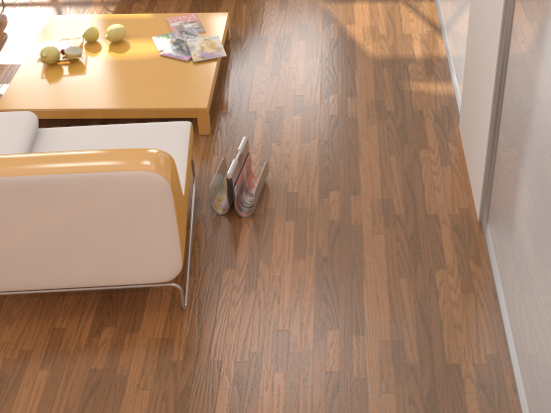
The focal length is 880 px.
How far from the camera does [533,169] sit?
2600 mm

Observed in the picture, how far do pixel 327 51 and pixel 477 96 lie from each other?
1357 millimetres

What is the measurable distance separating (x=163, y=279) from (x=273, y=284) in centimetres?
45

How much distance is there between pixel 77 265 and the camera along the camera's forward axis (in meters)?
3.01

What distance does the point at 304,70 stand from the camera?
456cm

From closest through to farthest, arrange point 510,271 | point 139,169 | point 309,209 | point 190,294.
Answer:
point 139,169 → point 510,271 → point 190,294 → point 309,209

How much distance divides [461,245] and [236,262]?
0.88 metres

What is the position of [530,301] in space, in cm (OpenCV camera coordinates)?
(77, 29, 266)

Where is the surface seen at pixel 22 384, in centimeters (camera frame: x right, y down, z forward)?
(-85, 59, 297)

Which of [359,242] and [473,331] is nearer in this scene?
[473,331]

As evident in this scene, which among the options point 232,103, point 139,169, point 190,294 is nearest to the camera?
point 139,169

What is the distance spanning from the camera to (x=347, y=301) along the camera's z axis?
10.5ft

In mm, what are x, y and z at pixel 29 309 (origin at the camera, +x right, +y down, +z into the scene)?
(-904, 377, 3249)

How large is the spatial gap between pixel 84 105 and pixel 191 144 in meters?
0.80

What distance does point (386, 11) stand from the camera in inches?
200

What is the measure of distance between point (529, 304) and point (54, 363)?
159cm

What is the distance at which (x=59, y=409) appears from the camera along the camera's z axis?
2876 mm

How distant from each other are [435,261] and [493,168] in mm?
413

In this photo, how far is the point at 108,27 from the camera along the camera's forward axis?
472cm

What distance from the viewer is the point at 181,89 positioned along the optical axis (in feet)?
13.6

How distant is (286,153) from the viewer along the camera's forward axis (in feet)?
13.0

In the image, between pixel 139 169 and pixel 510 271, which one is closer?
pixel 139 169

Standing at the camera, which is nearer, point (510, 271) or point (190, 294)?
point (510, 271)
